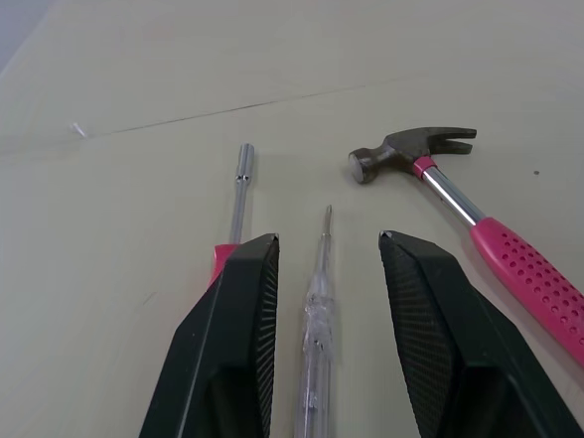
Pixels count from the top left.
(1) Can you tell me which is farther away, the point at 266,270 or the point at 291,427?
Solution: The point at 291,427.
(2) Is it the point at 478,226 or the point at 536,317 that's farther from the camera?
Solution: The point at 478,226.
(3) Which is nearer to us in this shot, the point at 373,165 or the point at 582,355?
Solution: The point at 582,355.
(4) Straight-line distance, the point at 266,270 to the point at 373,165? Roughly is fine.
Solution: ~164mm.
(5) Can you tell how far the point at 297,423 is from the camera? Roughly is fine.
Solution: ~143mm.
